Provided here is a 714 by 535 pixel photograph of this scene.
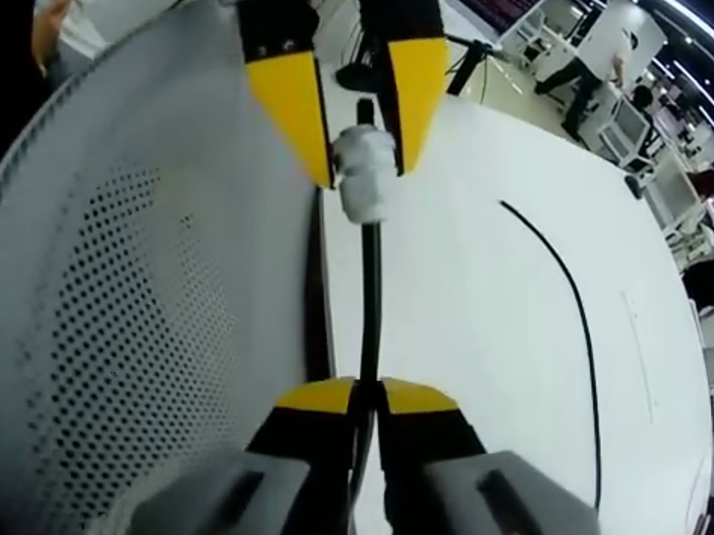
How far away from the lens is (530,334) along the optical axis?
13.53 inches

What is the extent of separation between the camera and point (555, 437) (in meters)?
0.29

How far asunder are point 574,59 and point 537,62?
0.90 metres

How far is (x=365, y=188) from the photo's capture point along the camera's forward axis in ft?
0.31

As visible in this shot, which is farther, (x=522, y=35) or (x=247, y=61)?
(x=522, y=35)

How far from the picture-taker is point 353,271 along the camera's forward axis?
0.31 m

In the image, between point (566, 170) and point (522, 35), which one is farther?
point (522, 35)

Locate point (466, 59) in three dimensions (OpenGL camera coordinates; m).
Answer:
(0.266, 0.505, -0.626)

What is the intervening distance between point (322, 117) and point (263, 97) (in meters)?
0.02

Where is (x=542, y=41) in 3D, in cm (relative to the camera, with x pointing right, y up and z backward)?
(272.3, 328.6, -322.7)

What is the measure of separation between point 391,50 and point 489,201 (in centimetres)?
40.0

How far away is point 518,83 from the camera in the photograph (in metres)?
3.08

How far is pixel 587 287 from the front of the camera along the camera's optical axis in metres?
0.42

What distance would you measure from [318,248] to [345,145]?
234mm

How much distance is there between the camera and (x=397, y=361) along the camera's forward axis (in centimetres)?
28.4

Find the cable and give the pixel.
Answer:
(371, 283)

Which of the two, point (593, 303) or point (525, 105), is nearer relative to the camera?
point (593, 303)

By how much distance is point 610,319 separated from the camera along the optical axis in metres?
0.41
